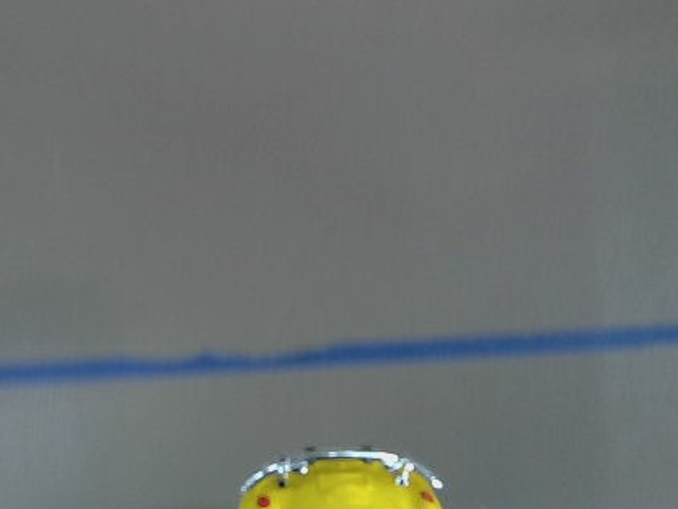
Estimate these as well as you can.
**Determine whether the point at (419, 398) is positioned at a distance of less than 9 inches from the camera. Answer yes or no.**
No.

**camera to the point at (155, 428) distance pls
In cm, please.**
The point at (155, 428) sits about 34.1 centimeters away.

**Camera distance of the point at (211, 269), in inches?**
Depth: 13.5 inches.

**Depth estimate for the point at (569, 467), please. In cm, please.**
34.5 centimeters, roughly.

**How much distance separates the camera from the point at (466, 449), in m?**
Close to 0.342 meters.

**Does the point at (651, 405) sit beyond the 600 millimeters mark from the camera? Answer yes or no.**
No.

